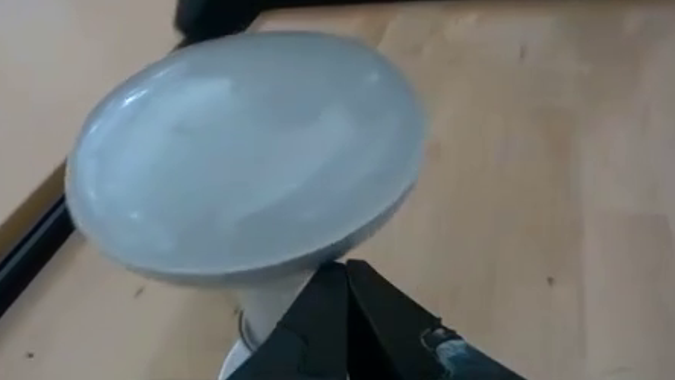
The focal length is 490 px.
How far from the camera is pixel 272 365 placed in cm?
6.1

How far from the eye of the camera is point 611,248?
0.271m

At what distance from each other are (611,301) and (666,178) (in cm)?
9.8

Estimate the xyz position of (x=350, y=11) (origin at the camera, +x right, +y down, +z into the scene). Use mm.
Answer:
(12, -189, 526)

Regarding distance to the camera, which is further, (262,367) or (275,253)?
(275,253)

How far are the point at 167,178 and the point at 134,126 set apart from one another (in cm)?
2.0

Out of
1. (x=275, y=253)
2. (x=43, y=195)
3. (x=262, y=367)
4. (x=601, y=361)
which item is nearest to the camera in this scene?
(x=262, y=367)

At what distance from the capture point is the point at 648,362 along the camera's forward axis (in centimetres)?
22.3

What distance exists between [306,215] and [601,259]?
0.212 metres

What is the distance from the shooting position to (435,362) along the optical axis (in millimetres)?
64

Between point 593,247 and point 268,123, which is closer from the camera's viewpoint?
point 268,123

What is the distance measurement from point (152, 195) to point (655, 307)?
0.783 ft

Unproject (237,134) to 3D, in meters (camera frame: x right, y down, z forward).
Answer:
(-0.026, -0.014, 0.128)

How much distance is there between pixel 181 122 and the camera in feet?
0.426

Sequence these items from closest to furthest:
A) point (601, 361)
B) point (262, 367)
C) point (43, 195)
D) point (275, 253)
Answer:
point (262, 367) < point (275, 253) < point (601, 361) < point (43, 195)

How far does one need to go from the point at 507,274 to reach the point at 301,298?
0.210 m

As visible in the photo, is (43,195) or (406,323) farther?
(43,195)

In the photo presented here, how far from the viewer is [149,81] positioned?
0.134 metres

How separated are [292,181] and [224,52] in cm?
4.7

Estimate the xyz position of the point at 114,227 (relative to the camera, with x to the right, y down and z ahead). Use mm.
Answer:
(-52, 9, 112)

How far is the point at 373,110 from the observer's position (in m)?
0.130

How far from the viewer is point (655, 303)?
0.803ft

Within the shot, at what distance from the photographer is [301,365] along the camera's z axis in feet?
0.201
